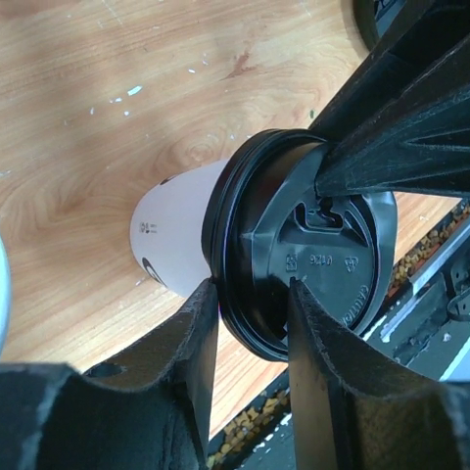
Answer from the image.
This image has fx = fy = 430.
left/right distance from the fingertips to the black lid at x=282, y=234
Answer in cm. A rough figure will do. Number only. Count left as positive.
-1
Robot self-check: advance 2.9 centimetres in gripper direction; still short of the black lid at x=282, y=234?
no
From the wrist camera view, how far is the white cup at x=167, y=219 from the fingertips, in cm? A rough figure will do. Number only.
6
